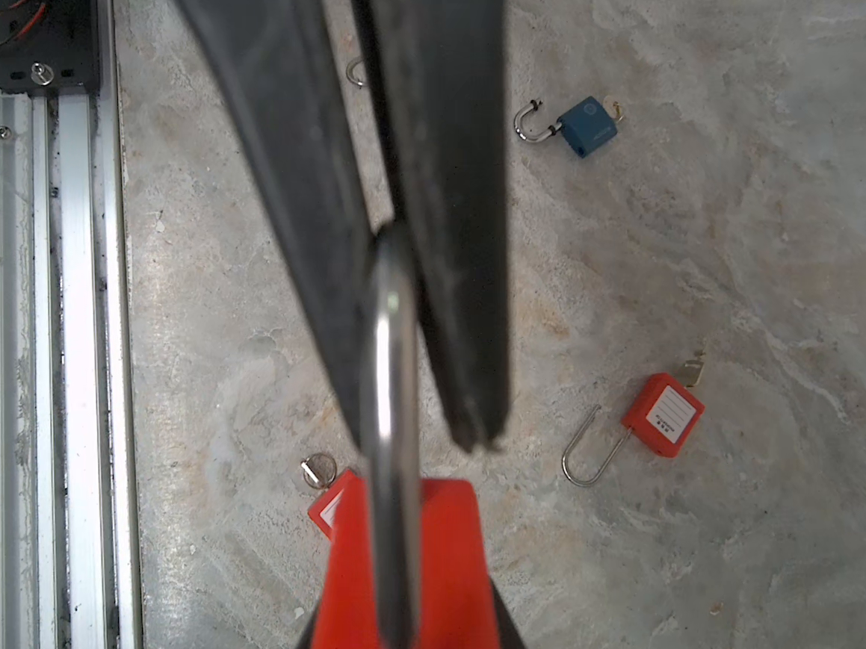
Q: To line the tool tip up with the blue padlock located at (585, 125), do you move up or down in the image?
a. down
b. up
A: b.
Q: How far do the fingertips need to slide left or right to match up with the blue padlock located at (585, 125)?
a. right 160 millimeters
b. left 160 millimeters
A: a.
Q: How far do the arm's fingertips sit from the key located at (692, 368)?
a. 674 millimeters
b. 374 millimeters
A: b.
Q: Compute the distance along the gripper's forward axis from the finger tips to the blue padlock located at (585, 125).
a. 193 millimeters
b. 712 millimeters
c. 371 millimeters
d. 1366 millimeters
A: c.
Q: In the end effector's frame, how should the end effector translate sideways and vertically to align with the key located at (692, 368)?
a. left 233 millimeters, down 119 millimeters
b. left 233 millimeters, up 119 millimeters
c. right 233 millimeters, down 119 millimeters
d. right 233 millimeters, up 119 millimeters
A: c.
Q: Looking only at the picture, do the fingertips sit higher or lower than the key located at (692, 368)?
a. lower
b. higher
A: a.
